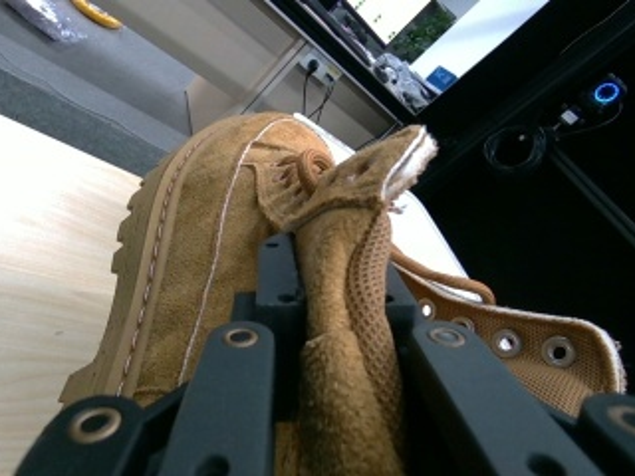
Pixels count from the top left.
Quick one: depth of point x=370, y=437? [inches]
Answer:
2.7 inches from the camera.
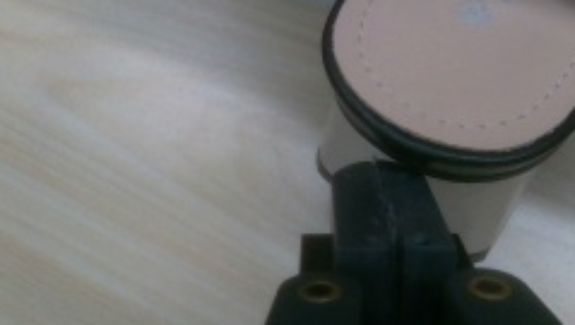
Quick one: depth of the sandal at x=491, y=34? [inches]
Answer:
3.6 inches from the camera.
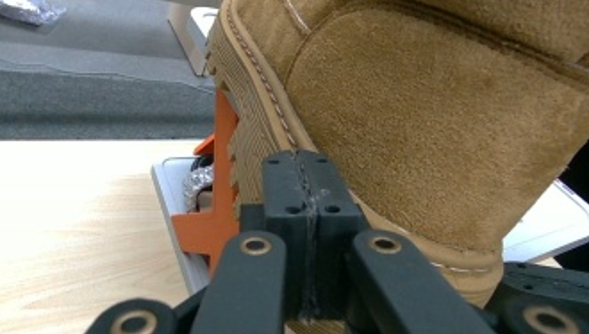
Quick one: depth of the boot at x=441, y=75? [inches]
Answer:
5.0 inches from the camera.
